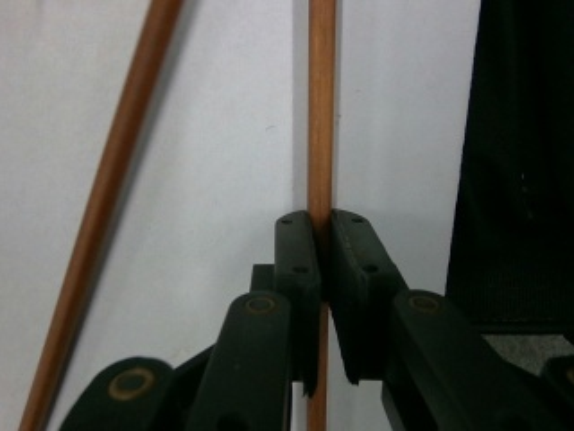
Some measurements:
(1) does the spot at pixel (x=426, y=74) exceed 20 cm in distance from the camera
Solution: no
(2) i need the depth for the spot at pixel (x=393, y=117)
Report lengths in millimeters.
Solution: 107 mm.
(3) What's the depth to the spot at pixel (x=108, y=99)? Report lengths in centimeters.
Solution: I'd say 10.7 cm.
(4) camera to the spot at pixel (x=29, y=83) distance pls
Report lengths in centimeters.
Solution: Estimated at 10.6 cm.
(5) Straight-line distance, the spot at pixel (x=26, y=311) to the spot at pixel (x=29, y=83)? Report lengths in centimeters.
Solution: My estimate is 6.5 cm.
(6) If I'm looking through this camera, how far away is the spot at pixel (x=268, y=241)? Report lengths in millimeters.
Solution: Depth: 111 mm.
